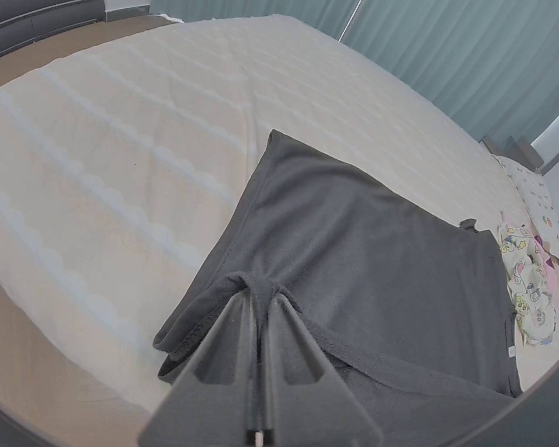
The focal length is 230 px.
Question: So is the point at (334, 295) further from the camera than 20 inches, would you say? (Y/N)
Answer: N.

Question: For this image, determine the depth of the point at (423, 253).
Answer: About 30.9 centimeters.

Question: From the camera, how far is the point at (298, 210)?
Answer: About 25.0 centimeters.

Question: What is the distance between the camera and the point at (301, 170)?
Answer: About 28.0 centimeters.

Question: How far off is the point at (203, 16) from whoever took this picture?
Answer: About 129.1 centimeters.

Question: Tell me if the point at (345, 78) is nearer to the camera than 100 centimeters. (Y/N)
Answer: Y.

